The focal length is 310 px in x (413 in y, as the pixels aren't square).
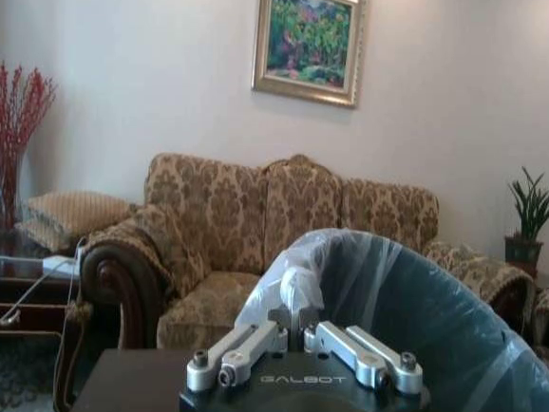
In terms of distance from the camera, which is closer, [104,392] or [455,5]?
[104,392]

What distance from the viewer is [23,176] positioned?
6.706 feet

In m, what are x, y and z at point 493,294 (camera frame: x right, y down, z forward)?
(1.172, 0.356, 1.625)

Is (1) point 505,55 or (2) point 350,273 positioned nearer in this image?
(2) point 350,273

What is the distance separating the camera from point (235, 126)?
228.4 cm

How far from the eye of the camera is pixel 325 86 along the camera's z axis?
2.380 m

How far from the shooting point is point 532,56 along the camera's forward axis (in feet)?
8.835

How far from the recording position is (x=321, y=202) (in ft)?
6.963

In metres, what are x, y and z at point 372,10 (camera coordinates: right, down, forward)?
(0.764, -1.139, 2.408)

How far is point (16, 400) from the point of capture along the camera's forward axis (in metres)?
1.465

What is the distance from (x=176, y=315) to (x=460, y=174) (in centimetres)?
246.1

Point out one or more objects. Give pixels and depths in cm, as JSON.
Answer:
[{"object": "bin", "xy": [416, 298], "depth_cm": 29.8}]

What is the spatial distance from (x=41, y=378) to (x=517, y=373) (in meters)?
2.033

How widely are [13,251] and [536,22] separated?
4.015 metres

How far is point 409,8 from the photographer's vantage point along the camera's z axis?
245.9 centimetres

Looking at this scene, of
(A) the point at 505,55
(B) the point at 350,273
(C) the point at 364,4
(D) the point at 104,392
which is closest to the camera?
(B) the point at 350,273

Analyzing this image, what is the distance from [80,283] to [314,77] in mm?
1830

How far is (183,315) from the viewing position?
1367 millimetres
